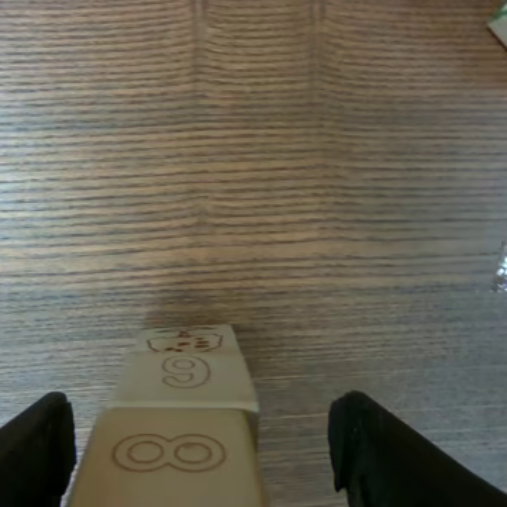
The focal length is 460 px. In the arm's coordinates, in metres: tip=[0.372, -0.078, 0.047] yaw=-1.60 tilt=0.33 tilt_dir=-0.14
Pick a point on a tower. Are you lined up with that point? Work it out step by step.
Tower: pixel (182, 454)
Spot straight below the gripper: (204, 416)
Offset right in the picture ≈ -0.004 m
Offset up in the picture ≈ 0.001 m
Picture right, in the arm's axes = (cos(yaw), sin(yaw)) = (cos(-1.60), sin(-1.60)) = (-0.029, -1.000)
Picture up, in the arm's axes = (-sin(yaw), cos(yaw)) = (1.000, -0.029)
Move = offset right * picture right + offset up * picture up = -0.004 * (-0.029, -1.000) + 0.001 * (1.000, -0.029) = (0.001, 0.004) m
New position = tip + move = (0.372, -0.078) + (0.001, 0.004) = (0.373, -0.074) m
Distance to move = sqrt(0.001^2 + 0.004^2) = 0.004 m
Lined up (within 0.02 m)? 0.004 < 0.02, so yes
